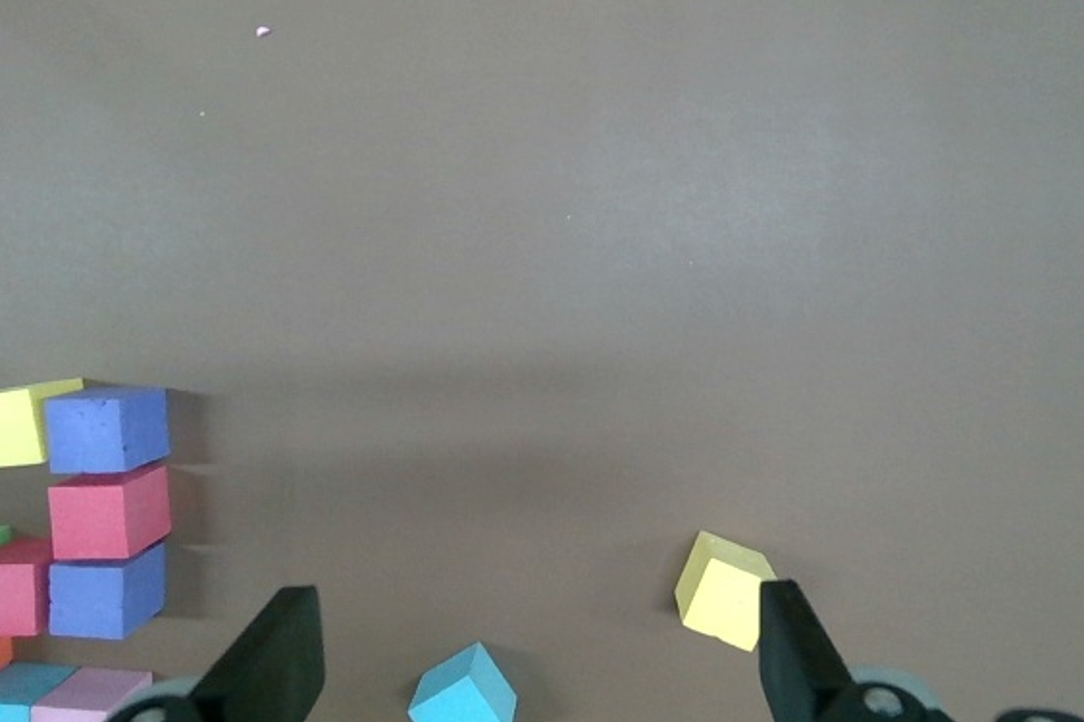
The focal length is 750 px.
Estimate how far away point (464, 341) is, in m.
0.624
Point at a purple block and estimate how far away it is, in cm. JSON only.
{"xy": [101, 428], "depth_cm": 57.3}
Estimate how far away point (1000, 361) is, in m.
0.615
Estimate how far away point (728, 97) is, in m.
0.603
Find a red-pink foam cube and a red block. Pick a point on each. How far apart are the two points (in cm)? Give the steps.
Red-pink foam cube: at (106, 515), depth ≈ 58.0 cm
Red block: at (12, 572), depth ≈ 58.5 cm
Offset in the image plane ≈ 9.2 cm
Depth offset = 58.5 − 58.0 = 0.5 cm
Distance = √(offset in the image plane² + depth offset²) = √(9.2² + 0.5²) = 9.2 cm
